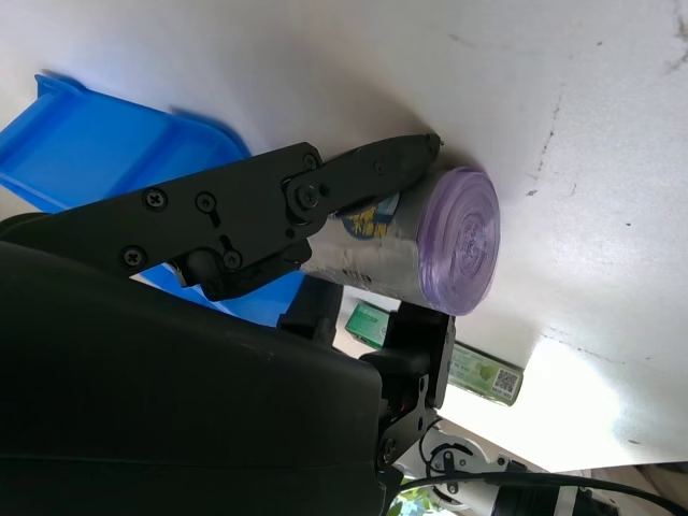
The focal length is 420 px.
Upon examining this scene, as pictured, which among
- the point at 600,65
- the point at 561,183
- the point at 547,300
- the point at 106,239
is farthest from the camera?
the point at 547,300

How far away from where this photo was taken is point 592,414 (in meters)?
0.366

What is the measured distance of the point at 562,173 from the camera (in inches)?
5.37

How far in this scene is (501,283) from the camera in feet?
0.743

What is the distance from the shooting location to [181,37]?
16.7cm

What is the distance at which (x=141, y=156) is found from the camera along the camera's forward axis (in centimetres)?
22.1

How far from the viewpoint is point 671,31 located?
8.7 cm

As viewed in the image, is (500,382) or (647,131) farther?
(500,382)

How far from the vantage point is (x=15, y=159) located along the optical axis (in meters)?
0.245

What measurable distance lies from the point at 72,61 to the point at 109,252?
23.5 cm

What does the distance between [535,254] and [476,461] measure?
211 mm

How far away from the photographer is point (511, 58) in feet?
0.357

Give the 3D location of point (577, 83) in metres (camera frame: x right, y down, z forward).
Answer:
(0.057, -0.045, 0.107)

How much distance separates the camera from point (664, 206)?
12.9 centimetres

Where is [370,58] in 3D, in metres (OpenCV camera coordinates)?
(0.005, -0.063, 0.131)

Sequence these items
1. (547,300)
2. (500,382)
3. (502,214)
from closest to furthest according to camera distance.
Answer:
1. (502,214)
2. (547,300)
3. (500,382)

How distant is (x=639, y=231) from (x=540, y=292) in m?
0.078

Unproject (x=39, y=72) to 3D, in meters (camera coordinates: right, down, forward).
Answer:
(-0.207, -0.123, 0.276)

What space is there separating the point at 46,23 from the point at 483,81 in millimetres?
224

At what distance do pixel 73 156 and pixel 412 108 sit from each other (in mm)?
200

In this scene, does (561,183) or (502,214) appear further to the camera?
(502,214)

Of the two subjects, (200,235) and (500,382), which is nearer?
(200,235)

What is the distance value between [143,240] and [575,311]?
212 millimetres
